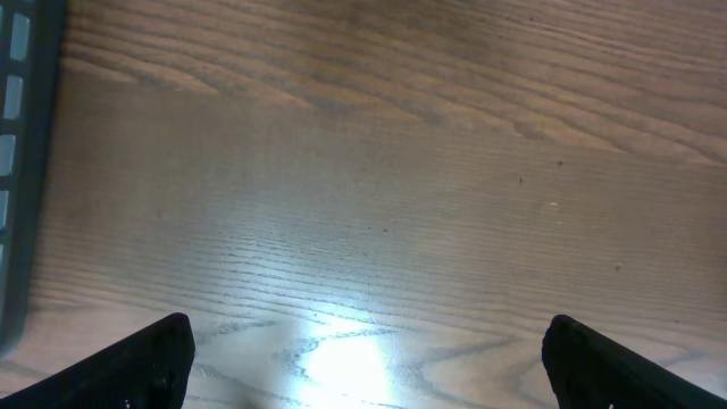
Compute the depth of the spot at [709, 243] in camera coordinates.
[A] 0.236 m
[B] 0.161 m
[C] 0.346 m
[C] 0.346 m
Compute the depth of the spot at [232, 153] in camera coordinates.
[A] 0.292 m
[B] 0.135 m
[A] 0.292 m
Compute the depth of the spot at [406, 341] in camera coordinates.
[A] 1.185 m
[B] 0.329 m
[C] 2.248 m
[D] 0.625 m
[B] 0.329 m
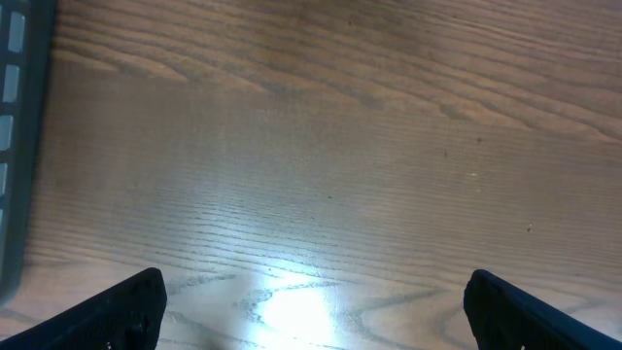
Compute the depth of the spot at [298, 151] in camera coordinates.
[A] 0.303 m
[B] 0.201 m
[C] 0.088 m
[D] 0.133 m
[A] 0.303 m
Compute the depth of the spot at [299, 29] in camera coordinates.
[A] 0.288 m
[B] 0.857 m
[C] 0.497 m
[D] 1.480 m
[A] 0.288 m
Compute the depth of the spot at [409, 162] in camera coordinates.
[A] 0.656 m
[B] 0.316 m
[B] 0.316 m
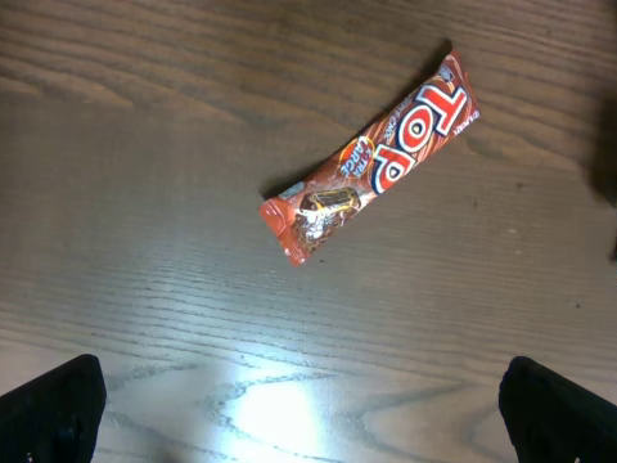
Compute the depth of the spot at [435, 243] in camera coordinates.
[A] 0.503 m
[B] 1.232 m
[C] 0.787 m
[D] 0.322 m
[D] 0.322 m
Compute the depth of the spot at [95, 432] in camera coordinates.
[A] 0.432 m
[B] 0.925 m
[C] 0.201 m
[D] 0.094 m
[D] 0.094 m
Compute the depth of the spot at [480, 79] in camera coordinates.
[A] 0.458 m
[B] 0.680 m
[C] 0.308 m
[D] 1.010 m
[C] 0.308 m
